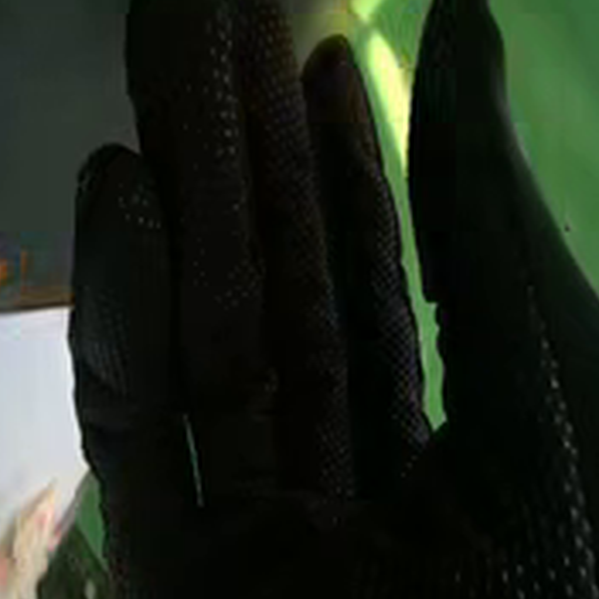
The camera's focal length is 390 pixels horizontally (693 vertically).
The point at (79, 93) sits 155 mm from the camera.
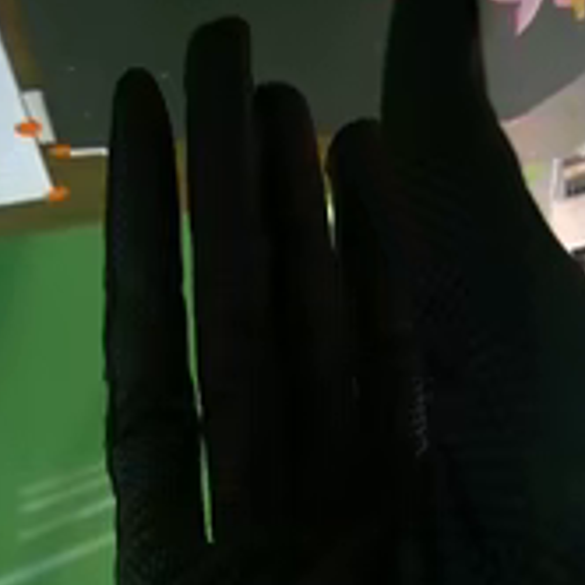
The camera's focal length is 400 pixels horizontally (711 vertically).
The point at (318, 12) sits 213 mm from the camera.
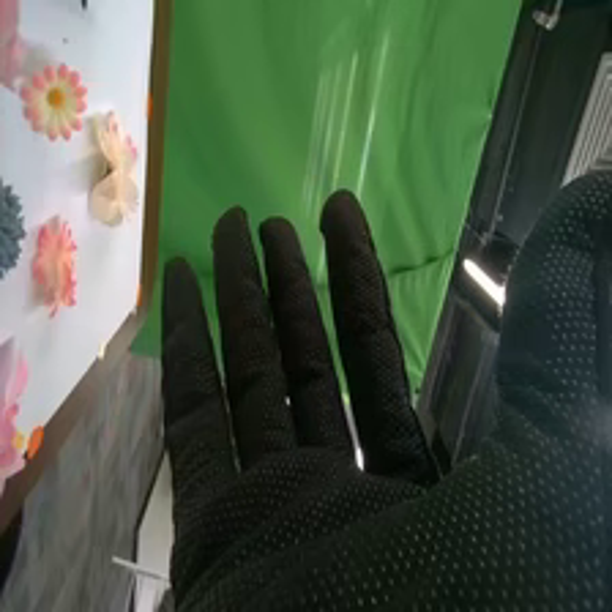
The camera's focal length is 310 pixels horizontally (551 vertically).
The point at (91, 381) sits 355 mm from the camera.
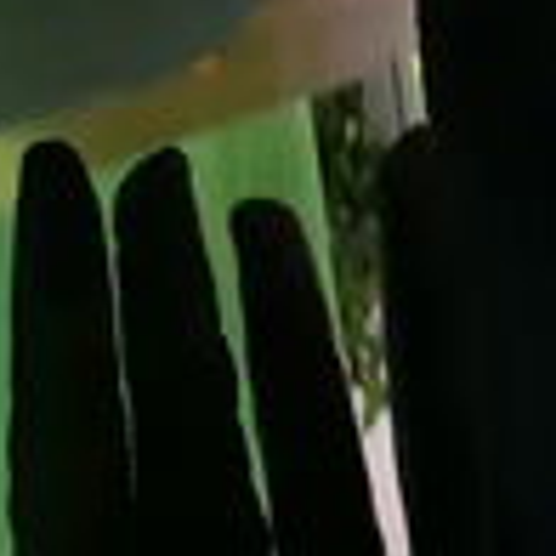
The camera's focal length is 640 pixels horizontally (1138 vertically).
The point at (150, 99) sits 355 mm from the camera.
